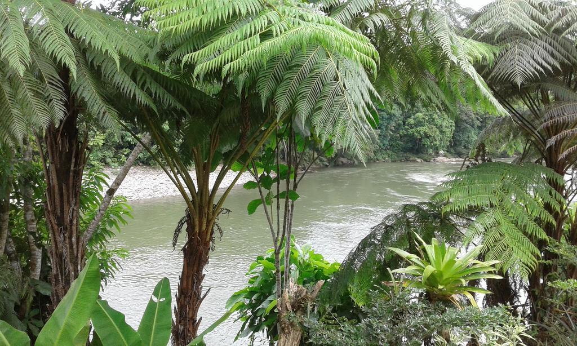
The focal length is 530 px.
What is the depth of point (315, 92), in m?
3.372
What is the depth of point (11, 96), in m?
3.298
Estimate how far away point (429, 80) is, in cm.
464.7
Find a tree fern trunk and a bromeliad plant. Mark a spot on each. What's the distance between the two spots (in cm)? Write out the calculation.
Tree fern trunk: at (63, 202), depth ≈ 397.2 cm
Bromeliad plant: at (445, 270), depth ≈ 384.4 cm
Gap across the image ≈ 286.5 cm
Depth gap = 397.2 − 384.4 = 12.8 cm
Straight-line distance = √(gap across the image² + depth gap²) = √(286.5² + 12.8²) = 286.8 cm
